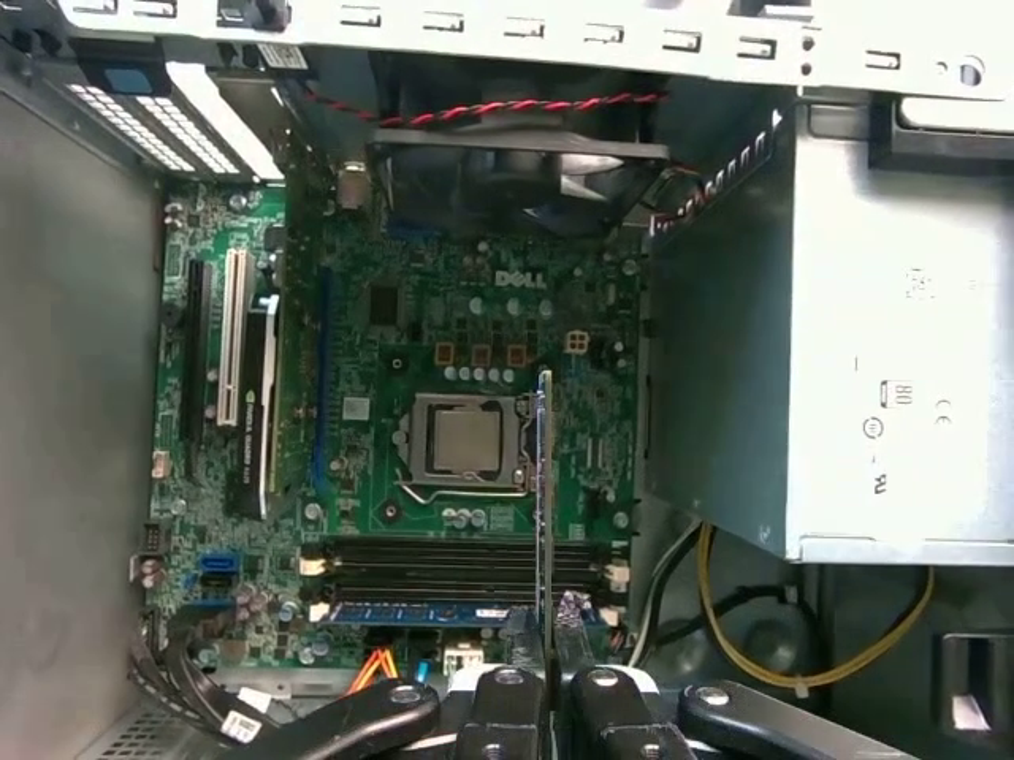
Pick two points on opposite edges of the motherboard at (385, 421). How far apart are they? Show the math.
Physical span ≈ 24.4 cm
Endpoints: (157, 402), (636, 442)
Span in pixels = √((636 - 157)² + (442 - 402)²) = 481 px
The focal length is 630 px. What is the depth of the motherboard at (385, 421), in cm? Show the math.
Depth = focal length × physical span / span in pixels = 630 × 24.4 / 481 = 32.0 cm
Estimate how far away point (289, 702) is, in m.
0.311
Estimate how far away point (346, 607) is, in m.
0.300
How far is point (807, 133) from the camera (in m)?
0.190
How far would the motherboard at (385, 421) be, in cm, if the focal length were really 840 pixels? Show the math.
Depth = focal length × physical span / span in pixels = 840 × 24.4 / 481 = 42.6 cm
